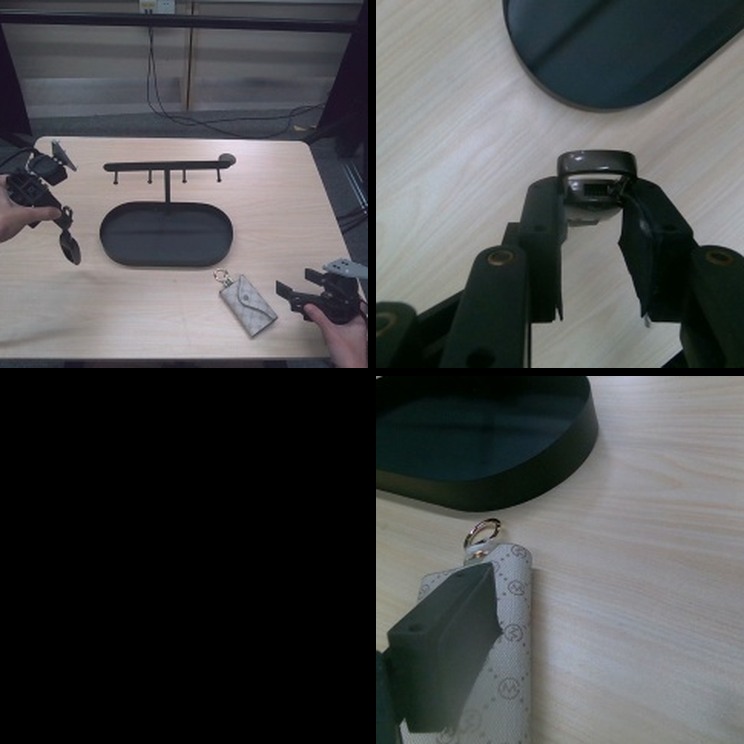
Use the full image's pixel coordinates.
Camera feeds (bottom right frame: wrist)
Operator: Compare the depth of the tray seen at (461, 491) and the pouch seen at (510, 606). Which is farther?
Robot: the tray
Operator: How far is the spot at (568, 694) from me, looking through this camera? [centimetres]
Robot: 15.2cm
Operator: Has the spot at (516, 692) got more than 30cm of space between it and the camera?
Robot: no
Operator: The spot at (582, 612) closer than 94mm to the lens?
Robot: no
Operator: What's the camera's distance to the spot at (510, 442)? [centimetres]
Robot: 28.3cm
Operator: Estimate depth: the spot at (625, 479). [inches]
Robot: 8.7in
